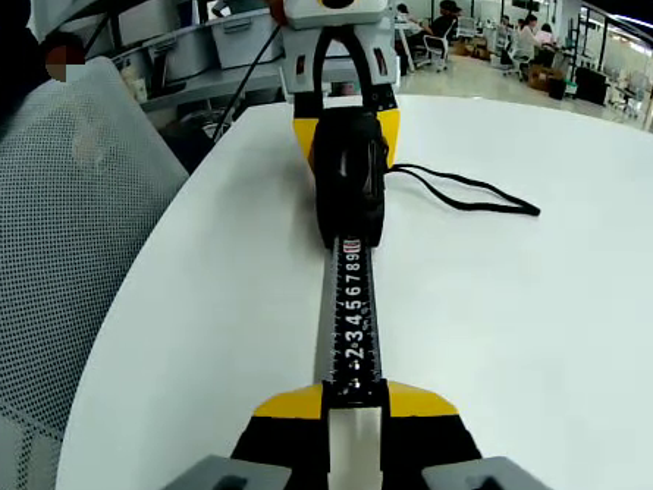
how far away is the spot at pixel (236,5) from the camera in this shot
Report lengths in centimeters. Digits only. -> 101
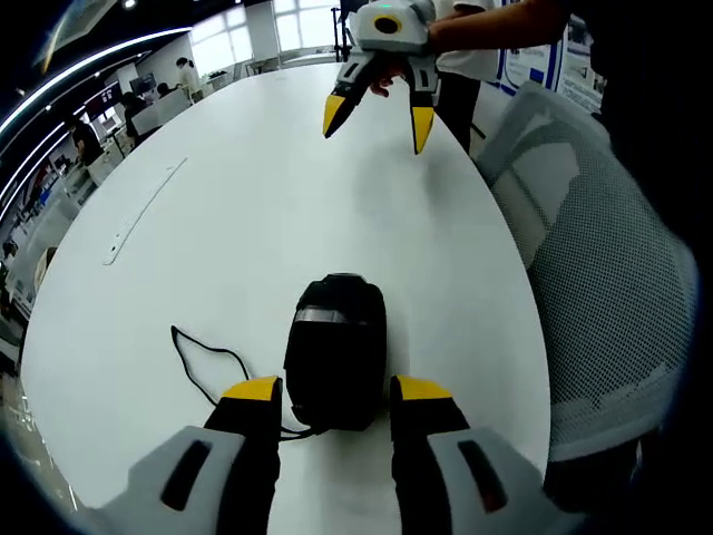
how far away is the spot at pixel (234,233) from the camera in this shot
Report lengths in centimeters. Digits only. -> 24
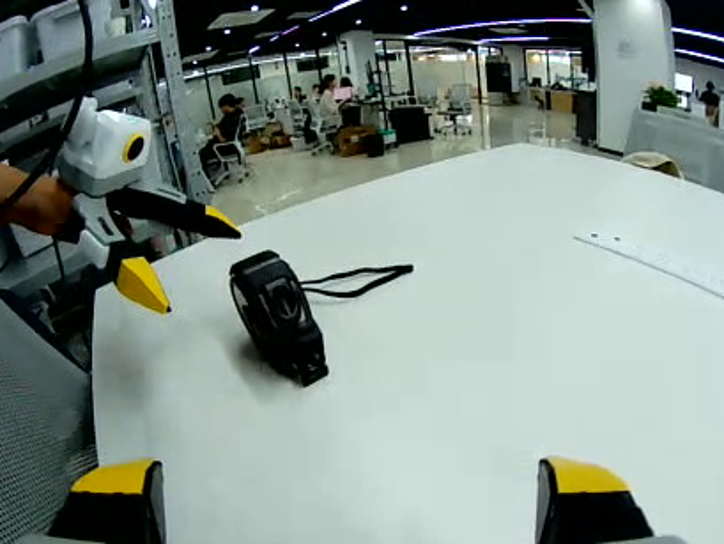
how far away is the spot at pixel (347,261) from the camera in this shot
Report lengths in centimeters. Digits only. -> 45
